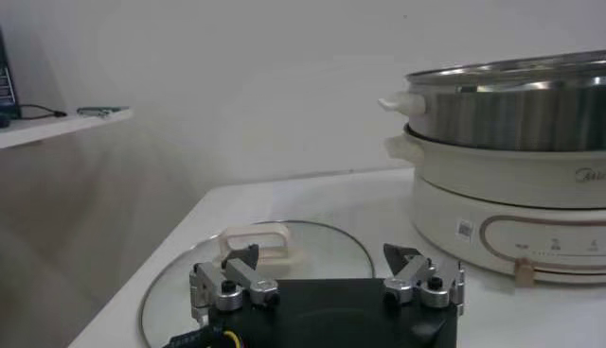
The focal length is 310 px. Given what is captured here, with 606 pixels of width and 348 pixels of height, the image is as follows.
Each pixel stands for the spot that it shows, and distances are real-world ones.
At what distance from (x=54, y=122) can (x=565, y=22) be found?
962mm

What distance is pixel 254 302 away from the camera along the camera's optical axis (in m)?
0.154

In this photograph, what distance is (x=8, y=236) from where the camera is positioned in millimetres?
856

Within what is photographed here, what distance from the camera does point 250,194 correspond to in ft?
2.274

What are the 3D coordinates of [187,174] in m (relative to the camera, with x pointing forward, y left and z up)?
(0.772, 0.296, 0.006)

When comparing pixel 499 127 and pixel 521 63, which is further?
pixel 521 63

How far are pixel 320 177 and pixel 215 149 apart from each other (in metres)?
0.261

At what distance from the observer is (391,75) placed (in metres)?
0.673

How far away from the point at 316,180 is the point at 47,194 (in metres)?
0.710

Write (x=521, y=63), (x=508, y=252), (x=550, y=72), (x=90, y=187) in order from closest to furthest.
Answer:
(x=550, y=72)
(x=508, y=252)
(x=521, y=63)
(x=90, y=187)

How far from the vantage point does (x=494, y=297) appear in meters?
0.321

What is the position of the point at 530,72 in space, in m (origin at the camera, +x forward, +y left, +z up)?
(0.264, -0.193, 0.090)

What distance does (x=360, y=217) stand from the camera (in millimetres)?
527

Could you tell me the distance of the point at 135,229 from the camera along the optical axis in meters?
0.830

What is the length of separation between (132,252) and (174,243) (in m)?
0.439

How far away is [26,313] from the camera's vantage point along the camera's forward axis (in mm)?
940

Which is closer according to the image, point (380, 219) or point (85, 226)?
point (380, 219)

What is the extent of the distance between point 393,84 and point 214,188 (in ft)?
1.608

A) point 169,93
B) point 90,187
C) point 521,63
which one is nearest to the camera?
point 521,63

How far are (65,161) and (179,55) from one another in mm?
411

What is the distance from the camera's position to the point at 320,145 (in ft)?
2.399

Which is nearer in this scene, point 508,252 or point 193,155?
point 508,252

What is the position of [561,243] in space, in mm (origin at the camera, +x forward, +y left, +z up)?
(290, -241, -63)
